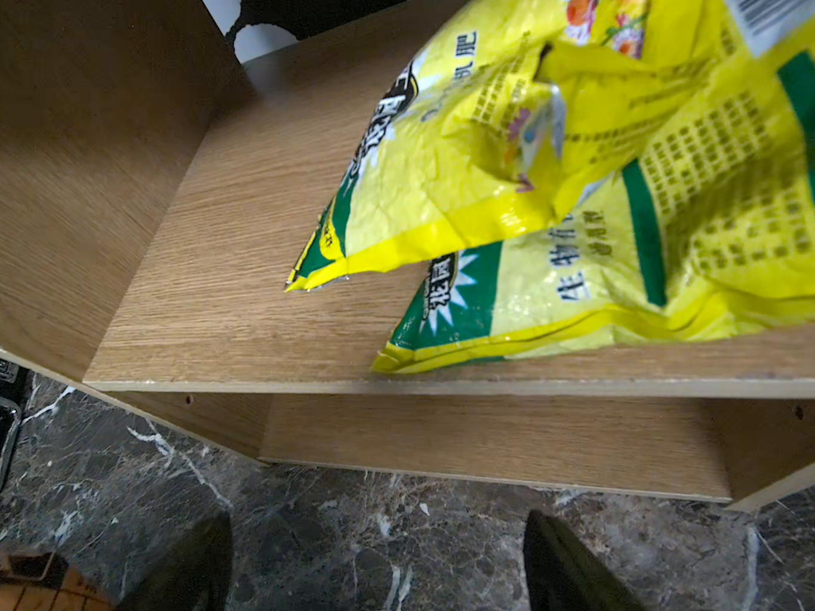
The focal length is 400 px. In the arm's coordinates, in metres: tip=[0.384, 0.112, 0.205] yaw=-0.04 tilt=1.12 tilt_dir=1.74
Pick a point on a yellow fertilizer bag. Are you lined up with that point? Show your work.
Yellow fertilizer bag: at (773, 216)
Spot straight below the gripper: (497, 580)
Offset right in the image ≈ 0.090 m
Offset up in the image ≈ 0.044 m
Image right, in the arm's axes = (cos(yaw), sin(yaw)) = (cos(-0.04), sin(-0.04)) = (0.999, -0.040)
Image up, in the arm's axes = (-sin(yaw), cos(yaw)) = (0.040, 0.999)
Move = offset right × image right + offset up × image up = 0.090 × (0.999, -0.040) + 0.044 × (0.040, 0.999) = (0.092, 0.040) m
Target = tip + move = (0.384, 0.112) + (0.092, 0.040) = (0.476, 0.152) m
Distance to move = √(0.092² + 0.040²) = 0.100 m
Lined up (within 0.02 m)? 0.100 ≥ 0.02, so no
